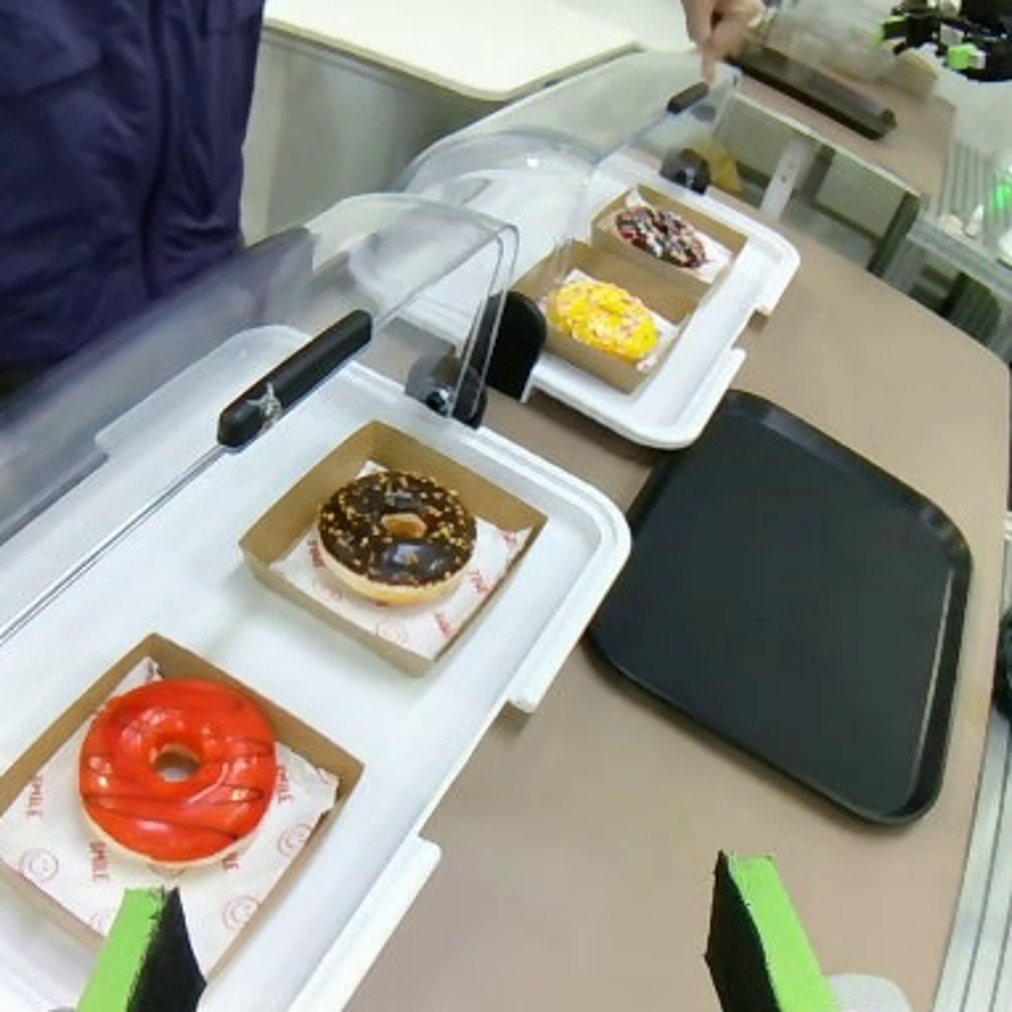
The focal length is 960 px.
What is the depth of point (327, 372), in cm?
36.6
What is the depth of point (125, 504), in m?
0.558
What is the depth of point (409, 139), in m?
1.245
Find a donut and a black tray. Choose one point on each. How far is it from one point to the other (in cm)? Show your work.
Donut: at (194, 817), depth ≈ 41.8 cm
Black tray: at (788, 600), depth ≈ 63.1 cm
Offset across the image ≈ 37.6 cm
Depth offset = 63.1 - 41.8 = 21.3 cm
Straight-line distance = sqrt(offset across the image^2 + depth offset^2) = sqrt(37.6^2 + 21.3^2) = 43.2 cm
